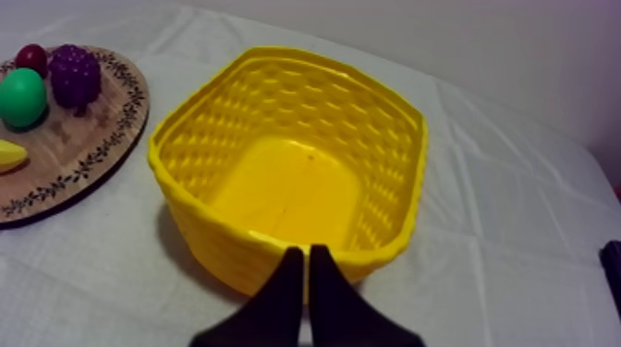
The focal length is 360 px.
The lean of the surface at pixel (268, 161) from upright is 88°.
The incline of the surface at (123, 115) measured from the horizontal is 7°.
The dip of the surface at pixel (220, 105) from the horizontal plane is 76°.
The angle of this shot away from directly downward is 45°.
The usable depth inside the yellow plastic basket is 101 mm.
